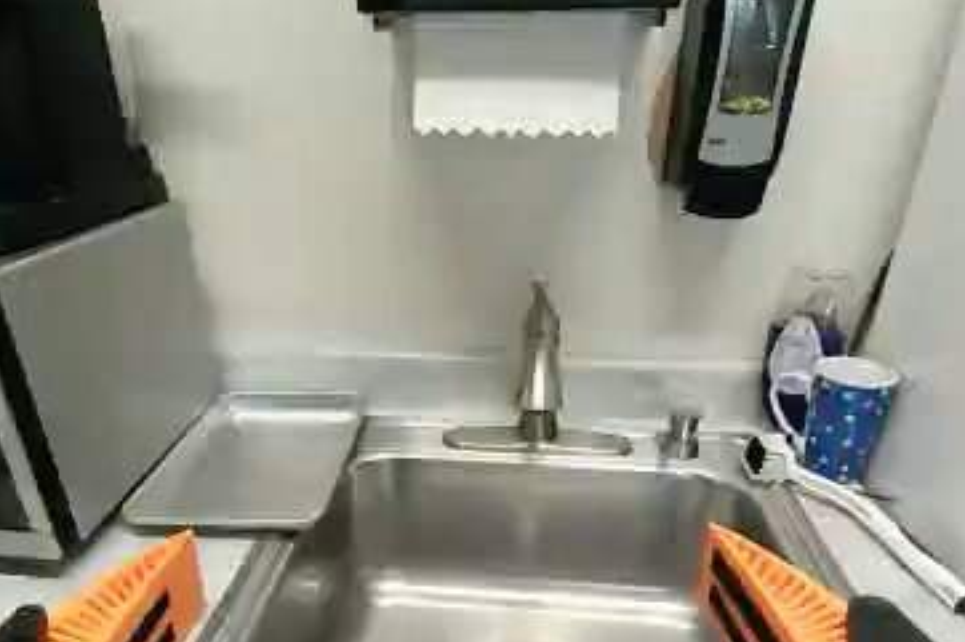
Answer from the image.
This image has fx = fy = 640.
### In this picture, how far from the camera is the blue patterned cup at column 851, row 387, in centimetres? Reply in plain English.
From where the picture was taken, the blue patterned cup at column 851, row 387 is about 72.5 cm away.

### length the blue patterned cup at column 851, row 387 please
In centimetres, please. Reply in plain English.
Measured end to end, the blue patterned cup at column 851, row 387 is approximately 15.1 cm.

